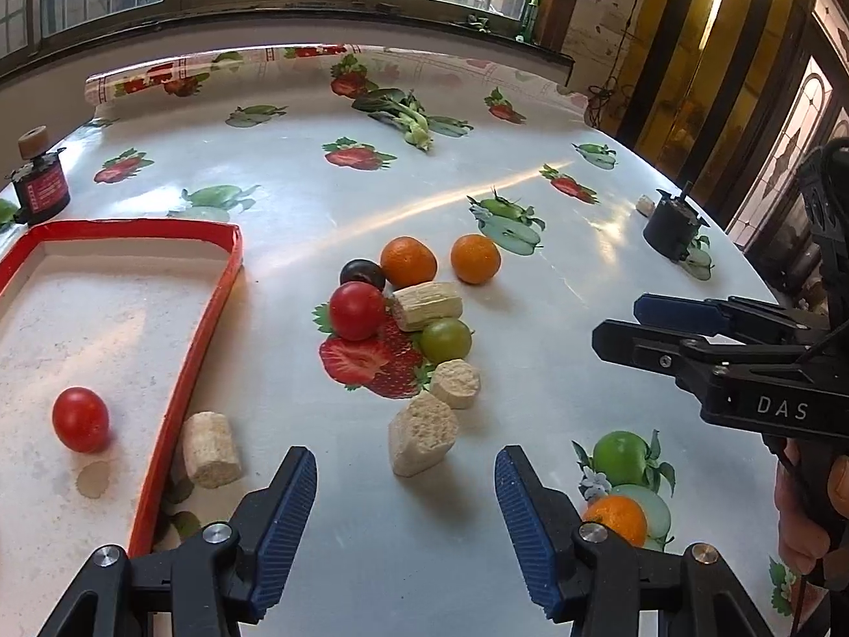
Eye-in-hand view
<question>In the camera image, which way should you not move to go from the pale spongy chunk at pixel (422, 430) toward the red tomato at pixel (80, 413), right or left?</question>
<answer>right</answer>
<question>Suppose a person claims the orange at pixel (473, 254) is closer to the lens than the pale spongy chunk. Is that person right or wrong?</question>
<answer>wrong</answer>
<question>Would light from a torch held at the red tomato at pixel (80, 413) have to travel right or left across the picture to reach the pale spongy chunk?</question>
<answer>right</answer>
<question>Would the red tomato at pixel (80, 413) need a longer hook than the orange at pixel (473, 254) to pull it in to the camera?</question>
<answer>no</answer>
